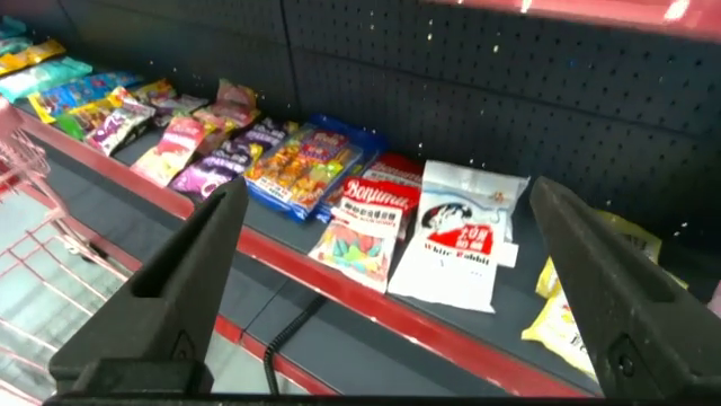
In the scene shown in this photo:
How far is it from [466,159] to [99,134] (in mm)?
760

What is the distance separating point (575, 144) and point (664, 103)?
0.11 meters

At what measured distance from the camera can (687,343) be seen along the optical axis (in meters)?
0.07

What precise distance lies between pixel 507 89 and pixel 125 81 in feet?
3.14

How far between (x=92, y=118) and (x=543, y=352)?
0.99 m

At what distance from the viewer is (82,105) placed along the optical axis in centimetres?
86.7

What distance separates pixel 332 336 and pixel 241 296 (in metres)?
0.27

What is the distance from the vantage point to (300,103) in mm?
790

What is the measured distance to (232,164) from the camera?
2.303 ft

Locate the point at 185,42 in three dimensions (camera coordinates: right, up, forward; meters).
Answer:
(-0.405, 0.373, 0.850)

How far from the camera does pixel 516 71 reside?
0.52m

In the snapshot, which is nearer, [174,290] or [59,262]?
[174,290]

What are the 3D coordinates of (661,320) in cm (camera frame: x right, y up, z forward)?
(5.8, -2.2, 7.2)

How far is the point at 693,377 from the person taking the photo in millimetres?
63

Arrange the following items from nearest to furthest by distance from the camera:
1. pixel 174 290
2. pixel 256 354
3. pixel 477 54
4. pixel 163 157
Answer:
pixel 174 290 < pixel 477 54 < pixel 163 157 < pixel 256 354

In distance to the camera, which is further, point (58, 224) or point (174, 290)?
point (58, 224)

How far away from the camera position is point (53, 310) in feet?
3.45

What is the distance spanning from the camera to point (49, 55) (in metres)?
1.10

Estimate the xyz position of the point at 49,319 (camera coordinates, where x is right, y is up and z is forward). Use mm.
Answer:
(-871, -322, 1034)

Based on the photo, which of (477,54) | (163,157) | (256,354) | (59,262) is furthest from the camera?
(59,262)

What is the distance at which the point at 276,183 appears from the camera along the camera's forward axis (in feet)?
2.07

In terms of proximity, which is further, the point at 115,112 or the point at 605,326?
the point at 115,112

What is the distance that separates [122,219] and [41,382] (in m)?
0.48
